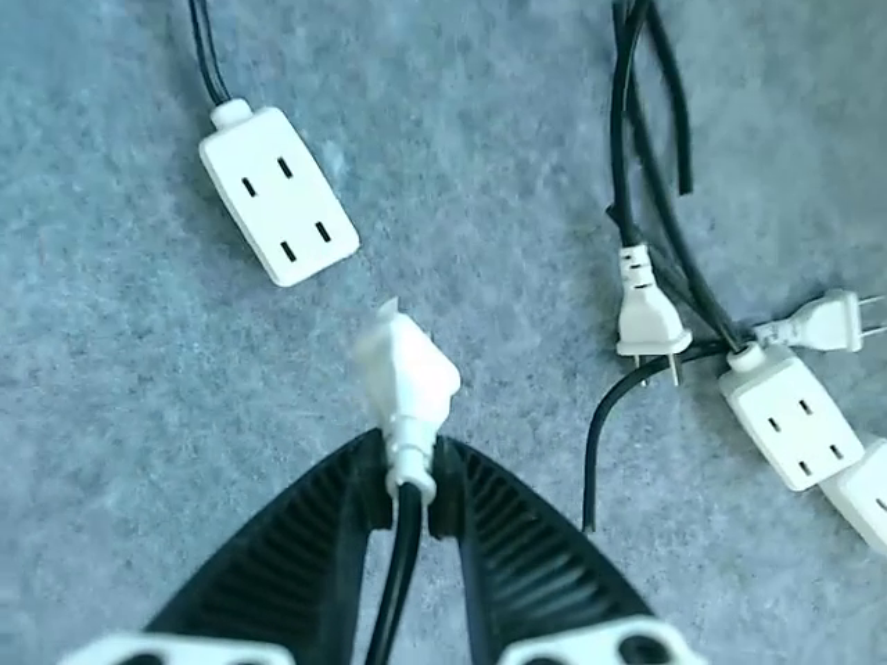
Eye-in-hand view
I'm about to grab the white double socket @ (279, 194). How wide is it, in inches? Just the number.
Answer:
1
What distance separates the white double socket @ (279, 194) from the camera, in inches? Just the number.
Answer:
7
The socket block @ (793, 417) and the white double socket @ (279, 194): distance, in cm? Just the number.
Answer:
19
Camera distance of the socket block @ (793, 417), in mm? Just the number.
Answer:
223
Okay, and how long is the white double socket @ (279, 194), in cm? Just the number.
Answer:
6
